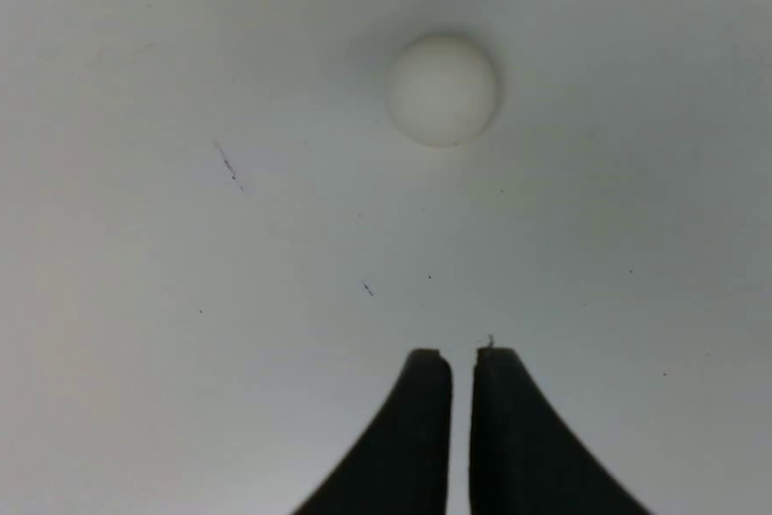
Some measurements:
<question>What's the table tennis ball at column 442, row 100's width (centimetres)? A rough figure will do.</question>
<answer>roughly 4 cm</answer>
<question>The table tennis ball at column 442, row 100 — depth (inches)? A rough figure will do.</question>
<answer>It's about 11 in away.</answer>
